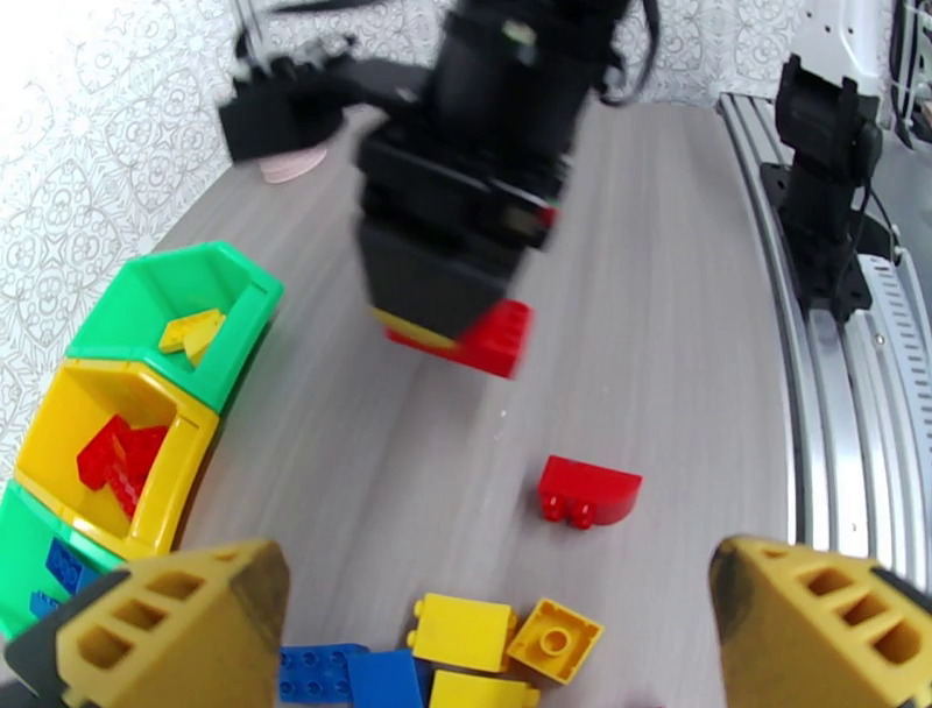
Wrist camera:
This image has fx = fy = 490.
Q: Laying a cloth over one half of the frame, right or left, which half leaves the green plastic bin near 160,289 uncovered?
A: right
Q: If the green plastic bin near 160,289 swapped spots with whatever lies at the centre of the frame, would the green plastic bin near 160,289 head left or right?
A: right
